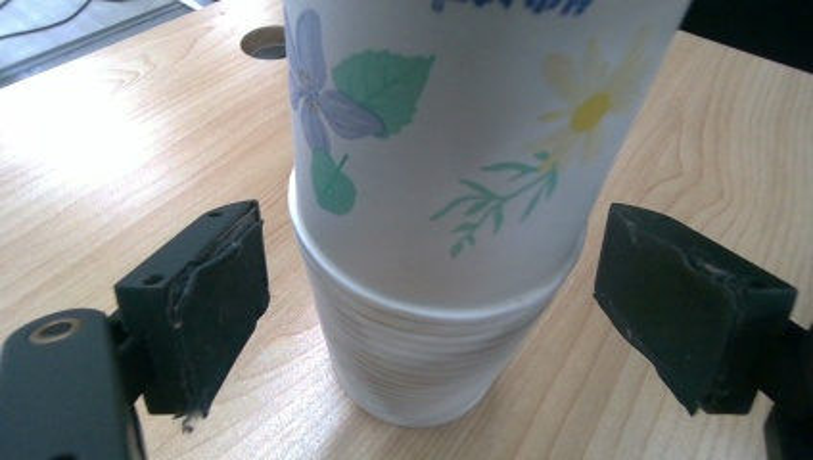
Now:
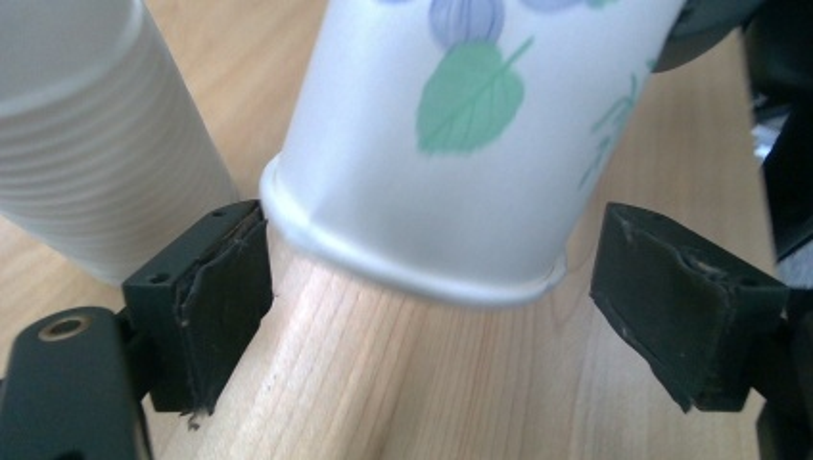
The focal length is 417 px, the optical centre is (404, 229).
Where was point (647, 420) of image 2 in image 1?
out of view
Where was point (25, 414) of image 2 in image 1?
on the gripper
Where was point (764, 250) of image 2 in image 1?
out of view
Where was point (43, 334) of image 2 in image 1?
on the gripper
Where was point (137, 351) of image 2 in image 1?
on the gripper
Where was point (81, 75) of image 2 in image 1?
[550, 280]
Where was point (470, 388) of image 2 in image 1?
out of view
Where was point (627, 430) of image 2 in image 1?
out of view
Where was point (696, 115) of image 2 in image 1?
out of view
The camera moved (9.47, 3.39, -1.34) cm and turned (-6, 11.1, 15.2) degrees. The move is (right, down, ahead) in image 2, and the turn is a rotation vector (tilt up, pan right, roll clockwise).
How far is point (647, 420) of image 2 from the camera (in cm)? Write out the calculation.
Same point in image 1: out of view, so can't triangulate
Depth by eye ≈ 16.2 cm
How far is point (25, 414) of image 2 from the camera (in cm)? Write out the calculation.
Same point in image 1: it moves with the camera, so can't triangulate
Depth by eye ≈ 5.0 cm
